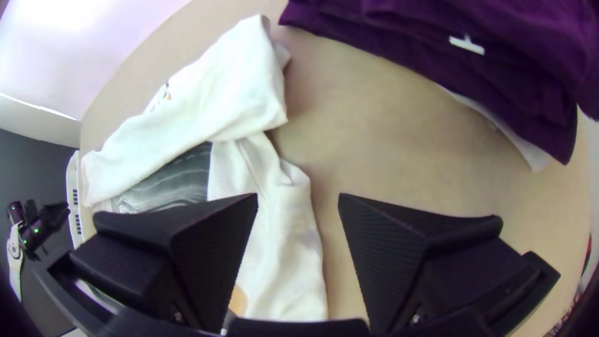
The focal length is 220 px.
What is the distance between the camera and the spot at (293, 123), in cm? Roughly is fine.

20cm

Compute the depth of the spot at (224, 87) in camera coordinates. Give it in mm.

183mm

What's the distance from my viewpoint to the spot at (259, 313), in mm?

150mm

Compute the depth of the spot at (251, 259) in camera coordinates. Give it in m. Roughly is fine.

0.17m

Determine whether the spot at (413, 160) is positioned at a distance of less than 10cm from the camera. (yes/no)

No

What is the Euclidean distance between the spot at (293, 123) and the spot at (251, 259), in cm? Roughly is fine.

13cm

